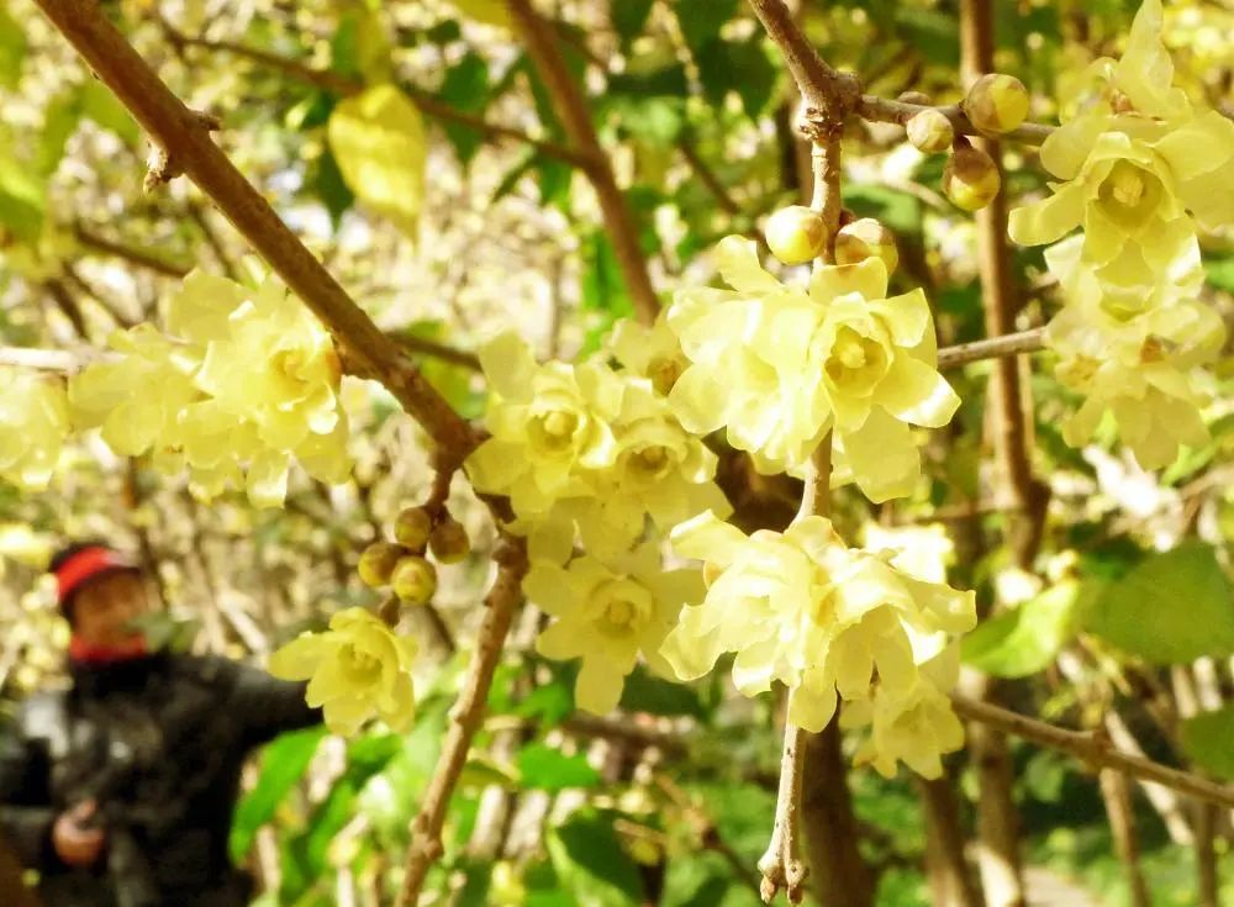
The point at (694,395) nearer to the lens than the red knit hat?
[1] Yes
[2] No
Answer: [1] Yes
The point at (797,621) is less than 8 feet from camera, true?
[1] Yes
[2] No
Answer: [1] Yes
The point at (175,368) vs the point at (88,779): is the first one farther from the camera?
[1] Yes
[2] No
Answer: [2] No
